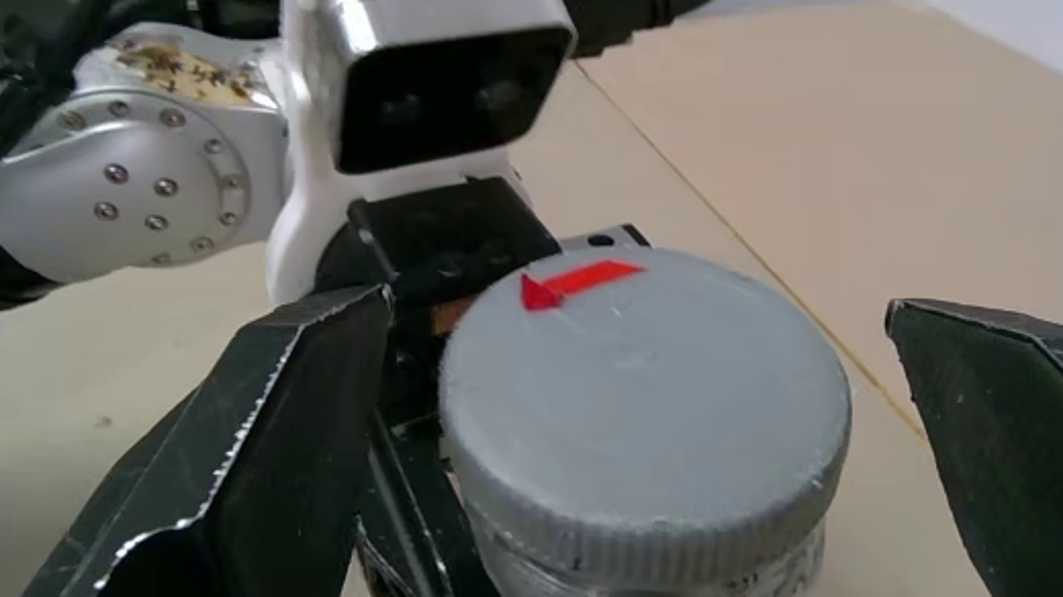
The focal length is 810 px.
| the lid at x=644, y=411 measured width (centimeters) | 4.6 |
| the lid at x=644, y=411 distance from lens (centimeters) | 8.8 |
